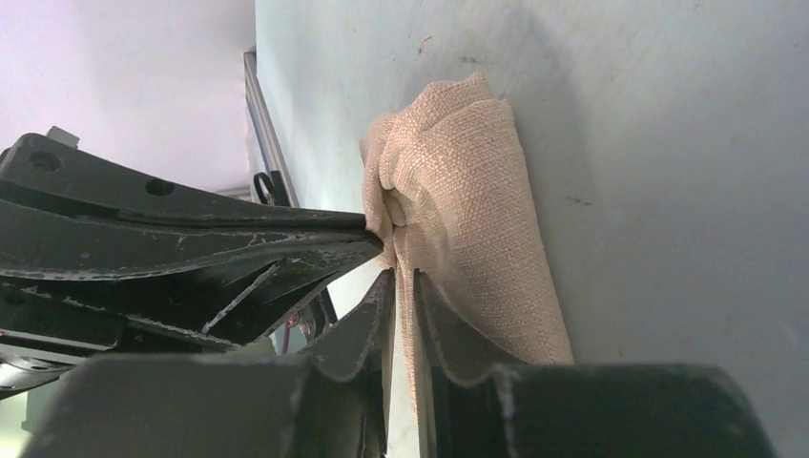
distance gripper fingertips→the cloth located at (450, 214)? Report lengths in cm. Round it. 4cm away.
